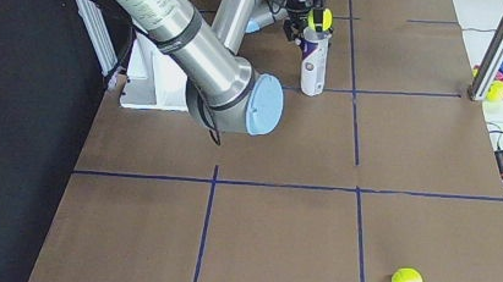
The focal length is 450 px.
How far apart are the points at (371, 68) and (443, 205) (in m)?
0.571
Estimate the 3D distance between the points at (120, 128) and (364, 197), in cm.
74.9
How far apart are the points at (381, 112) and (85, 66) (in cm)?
96.7
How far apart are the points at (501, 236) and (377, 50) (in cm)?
78.1
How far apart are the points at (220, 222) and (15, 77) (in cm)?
61.2
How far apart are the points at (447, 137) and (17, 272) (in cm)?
126.1
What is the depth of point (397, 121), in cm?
139.0
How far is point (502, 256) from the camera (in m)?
1.119
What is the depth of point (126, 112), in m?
1.405
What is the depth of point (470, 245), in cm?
113.5
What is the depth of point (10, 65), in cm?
107.2
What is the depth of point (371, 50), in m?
1.583
